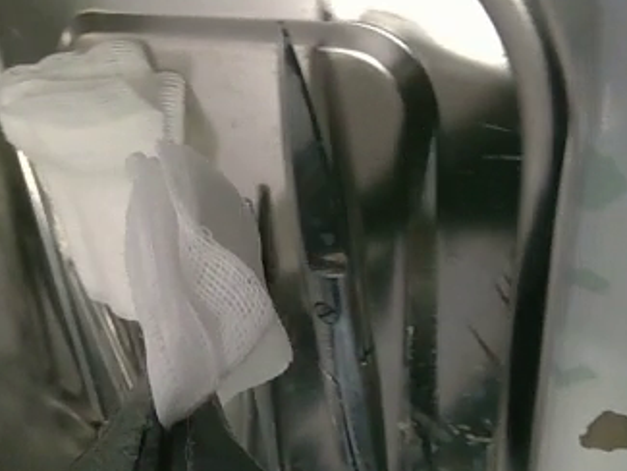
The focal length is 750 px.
**Question:** Which is further off, the surface at x=41, y=336 or the surface at x=153, y=35?
Options: the surface at x=153, y=35 | the surface at x=41, y=336
**Answer:** the surface at x=41, y=336

**Question:** the surface at x=22, y=278 or the surface at x=336, y=340 nearer to camera
Options: the surface at x=336, y=340 | the surface at x=22, y=278
**Answer:** the surface at x=336, y=340

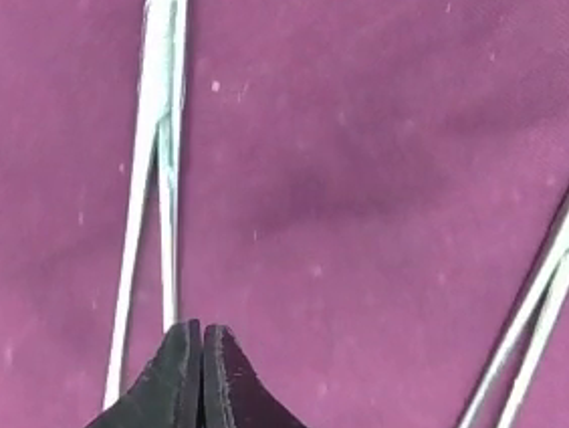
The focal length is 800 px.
**Question:** Which is further off, the surface at x=277, y=293 or the surface at x=154, y=53?
Options: the surface at x=154, y=53 | the surface at x=277, y=293
**Answer:** the surface at x=277, y=293

**Question:** the surface at x=533, y=336 or the surface at x=307, y=99 nearer to camera
Options: the surface at x=533, y=336 | the surface at x=307, y=99
**Answer:** the surface at x=307, y=99

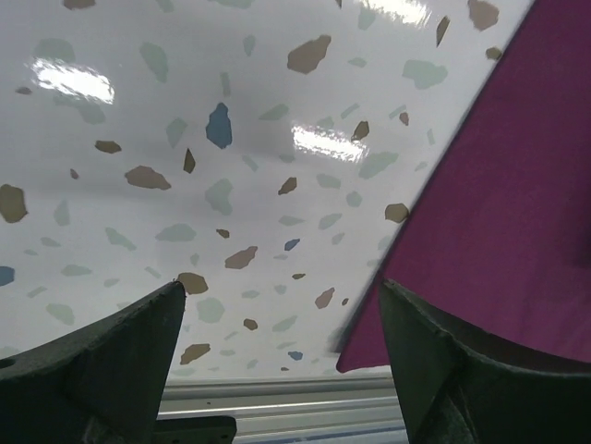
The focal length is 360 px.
**Question:** Which is further off, the surface at x=32, y=411 or the surface at x=387, y=141?
Options: the surface at x=32, y=411 | the surface at x=387, y=141
**Answer:** the surface at x=387, y=141

**Question:** the surface at x=13, y=314 or the surface at x=150, y=44 nearer to camera
Options: the surface at x=150, y=44 | the surface at x=13, y=314
**Answer:** the surface at x=150, y=44

